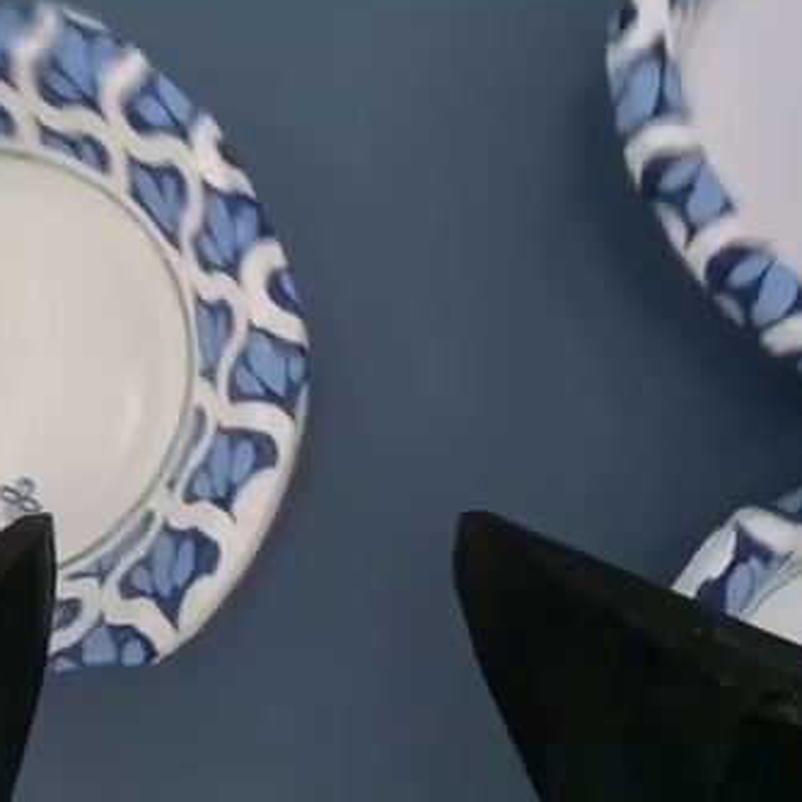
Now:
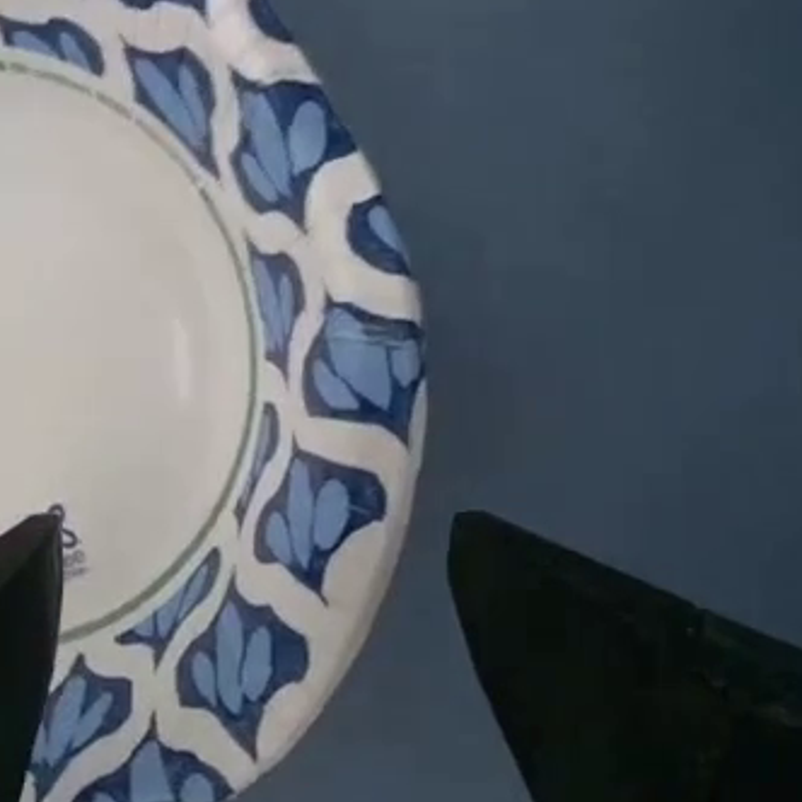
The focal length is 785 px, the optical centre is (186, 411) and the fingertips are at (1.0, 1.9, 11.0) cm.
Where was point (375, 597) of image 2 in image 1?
[269, 517]
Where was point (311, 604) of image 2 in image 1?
[224, 522]
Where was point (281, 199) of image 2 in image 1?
[226, 263]
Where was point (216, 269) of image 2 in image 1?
[168, 314]
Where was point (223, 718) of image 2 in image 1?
[156, 601]
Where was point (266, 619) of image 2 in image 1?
[191, 534]
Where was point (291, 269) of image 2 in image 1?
[226, 308]
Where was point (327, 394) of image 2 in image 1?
[244, 385]
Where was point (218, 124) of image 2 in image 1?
[187, 215]
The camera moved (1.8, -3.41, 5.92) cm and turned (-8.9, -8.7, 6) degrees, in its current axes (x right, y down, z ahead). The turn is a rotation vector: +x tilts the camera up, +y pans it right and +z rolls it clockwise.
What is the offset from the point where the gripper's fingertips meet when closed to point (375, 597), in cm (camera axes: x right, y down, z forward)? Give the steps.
Same point in image 1: (269, 517)
Lens distortion: small
With the camera's turn undone = (269, 517) rotated by (8.9, 8.7, -6) degrees = (396, 380)
Parallax in y = 380 − 597 = -217 px
Pixels from centre = 380 − 411 = -31 px
Depth = (focal length × move down − pixels from centre × move ahead) / parallax = (785 × (-3.41) − (-31) × 5.92) / (-217) = (-2676.85 − (-183.52)) / (-217) = -2493.33 / (-217) = 11.5 cm
Right of the camera = (x − centre x) × depth / focal length = (375 − 186) × 11.5 / 785 = 2.8 cm
Down from the camera = (y − centre y) × depth / focal length = (597 − 411) × 11.5 / 785 = 2.7 cm
Offset = (right, down, depth) − fingertips = (2.8, 2.7, 11.5) − (1.0, 1.9, 11.0) = (1.8, 0.8, 0.5) cm
If I closed now, would that point be between the fingertips? yes
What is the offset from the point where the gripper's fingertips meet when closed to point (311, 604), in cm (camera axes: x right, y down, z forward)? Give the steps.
Same point in image 1: (224, 522)
Lens distortion: small
With the camera's turn undone = (224, 522) rotated by (8.9, 8.7, -6) degrees = (350, 389)
Parallax in y = 389 − 604 = -215 px
Pixels from centre = 389 − 411 = -22 px
Depth = (focal length × move down − pixels from centre × move ahead) / parallax = (785 × (-3.41) − (-22) × 5.92) / (-215) = (-2676.85 − (-130.24)) / (-215) = -2546.61 / (-215) = 11.8 cm
Right of the camera = (x − centre x) × depth / focal length = (311 − 186) × 11.8 / 785 = 1.9 cm
Down from the camera = (y − centre y) × depth / focal length = (604 − 411) × 11.8 / 785 = 2.9 cm
Offset = (right, down, depth) − fingertips = (1.9, 2.9, 11.8) − (1.0, 1.9, 11.0) = (0.9, 1.0, 0.8) cm
If I closed now, would that point be between the fingertips? maybe
